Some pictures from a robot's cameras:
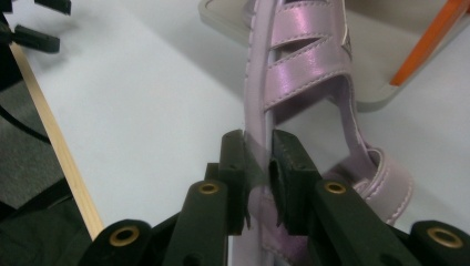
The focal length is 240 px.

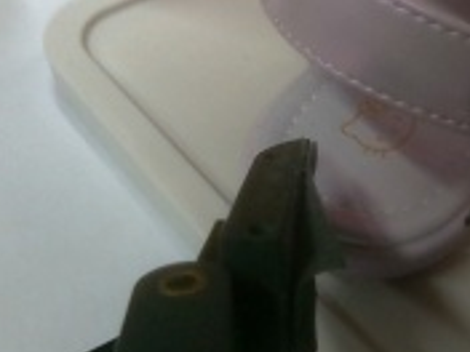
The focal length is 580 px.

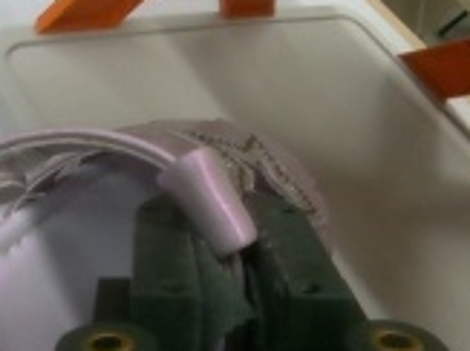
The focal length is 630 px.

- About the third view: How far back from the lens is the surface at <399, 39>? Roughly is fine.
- 0.44 metres
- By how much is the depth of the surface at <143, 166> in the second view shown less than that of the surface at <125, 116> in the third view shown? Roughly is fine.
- 0.10 metres
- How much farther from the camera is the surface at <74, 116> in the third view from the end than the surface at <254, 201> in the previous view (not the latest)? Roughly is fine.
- 0.16 metres
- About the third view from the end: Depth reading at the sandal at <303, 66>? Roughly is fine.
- 0.09 metres
